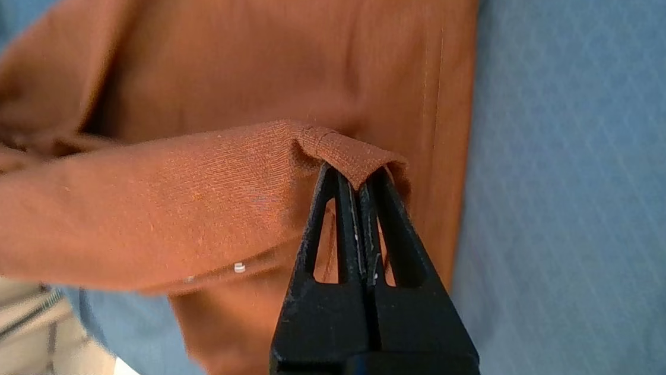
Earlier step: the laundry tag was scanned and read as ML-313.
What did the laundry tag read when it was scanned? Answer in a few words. ML-313
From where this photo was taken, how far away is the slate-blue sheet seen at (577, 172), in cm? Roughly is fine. 15 centimeters.
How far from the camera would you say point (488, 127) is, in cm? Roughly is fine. 16 centimeters.
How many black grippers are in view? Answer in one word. One
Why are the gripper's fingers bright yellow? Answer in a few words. They're black, not yellow.
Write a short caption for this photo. Gripper pinching a rust-coloured cloth
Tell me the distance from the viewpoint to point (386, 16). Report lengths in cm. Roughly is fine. 15 centimeters.
